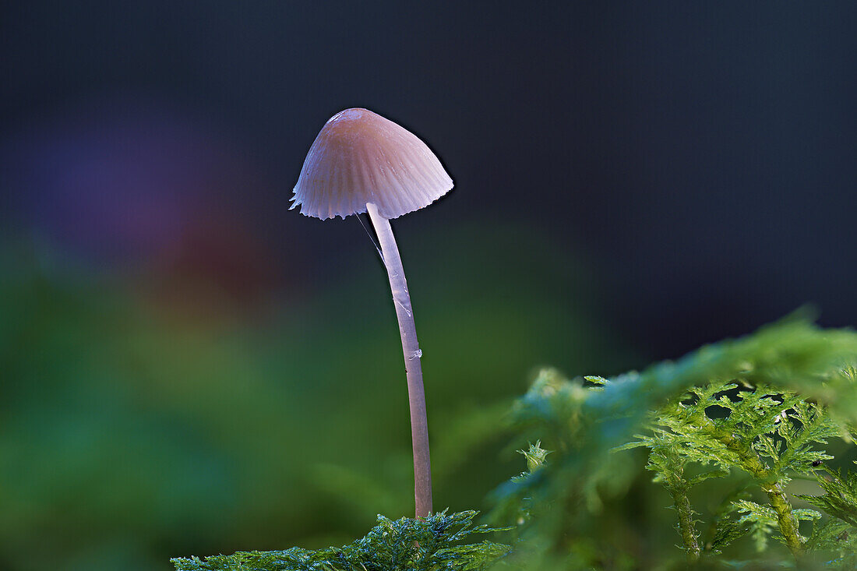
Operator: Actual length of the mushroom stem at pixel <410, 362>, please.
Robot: 1.1 inches
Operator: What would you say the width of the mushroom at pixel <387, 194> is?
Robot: 0.6 inches
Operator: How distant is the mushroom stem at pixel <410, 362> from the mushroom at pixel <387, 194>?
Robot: 0.6 inches
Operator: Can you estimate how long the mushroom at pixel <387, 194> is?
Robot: 1.5 inches
